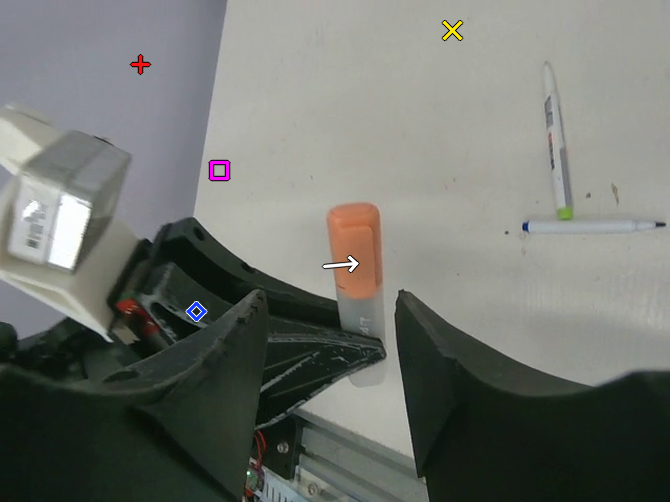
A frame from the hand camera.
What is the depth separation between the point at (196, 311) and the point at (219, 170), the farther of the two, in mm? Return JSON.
{"answer_mm": 494}
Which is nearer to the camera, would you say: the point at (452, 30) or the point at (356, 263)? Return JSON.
{"answer": "point at (356, 263)"}
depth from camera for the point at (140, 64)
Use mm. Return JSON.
{"answer_mm": 709}
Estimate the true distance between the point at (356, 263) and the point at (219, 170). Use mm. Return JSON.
{"answer_mm": 539}
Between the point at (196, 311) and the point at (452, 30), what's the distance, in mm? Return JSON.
{"answer_mm": 371}
